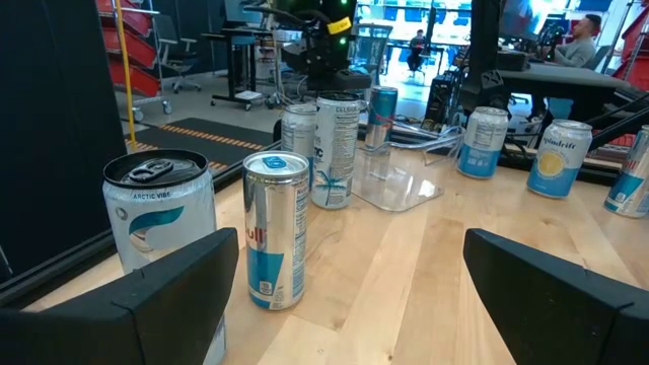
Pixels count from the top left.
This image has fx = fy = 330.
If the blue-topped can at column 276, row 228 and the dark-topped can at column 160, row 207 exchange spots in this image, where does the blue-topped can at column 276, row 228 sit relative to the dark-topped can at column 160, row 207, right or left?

left

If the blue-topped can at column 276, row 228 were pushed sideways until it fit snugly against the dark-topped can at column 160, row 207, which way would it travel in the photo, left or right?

left

